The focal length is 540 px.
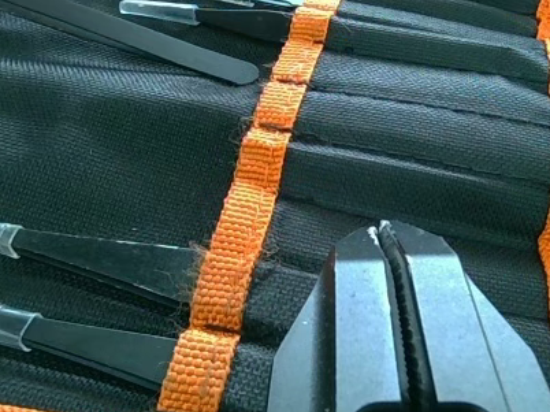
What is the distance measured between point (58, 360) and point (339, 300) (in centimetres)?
5.6

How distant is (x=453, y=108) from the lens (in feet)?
0.412

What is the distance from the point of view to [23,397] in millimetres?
94

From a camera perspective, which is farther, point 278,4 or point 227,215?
point 278,4

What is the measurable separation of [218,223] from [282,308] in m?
0.023

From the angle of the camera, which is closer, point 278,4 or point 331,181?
point 331,181

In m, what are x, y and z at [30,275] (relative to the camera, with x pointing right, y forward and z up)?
(-0.047, 0.108, -0.013)

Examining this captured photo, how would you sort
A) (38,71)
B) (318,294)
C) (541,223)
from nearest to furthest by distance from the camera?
(318,294) → (541,223) → (38,71)

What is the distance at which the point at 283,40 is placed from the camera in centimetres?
14.5

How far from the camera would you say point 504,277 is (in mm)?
107

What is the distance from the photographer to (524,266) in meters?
0.108

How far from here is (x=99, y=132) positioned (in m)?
0.123

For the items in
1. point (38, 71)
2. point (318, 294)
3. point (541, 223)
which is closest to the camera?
point (318, 294)

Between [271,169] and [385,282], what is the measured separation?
50 millimetres

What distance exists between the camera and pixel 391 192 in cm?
11.4

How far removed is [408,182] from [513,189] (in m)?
0.023

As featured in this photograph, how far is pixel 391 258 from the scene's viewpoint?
82 mm

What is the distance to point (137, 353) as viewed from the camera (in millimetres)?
97

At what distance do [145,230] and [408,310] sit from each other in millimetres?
63

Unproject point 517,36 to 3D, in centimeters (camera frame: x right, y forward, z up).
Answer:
(6.9, 14.7, 4.9)

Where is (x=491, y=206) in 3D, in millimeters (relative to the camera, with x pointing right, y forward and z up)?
(47, 112, 0)

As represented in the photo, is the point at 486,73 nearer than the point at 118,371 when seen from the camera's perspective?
No

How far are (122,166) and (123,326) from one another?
1.41 inches
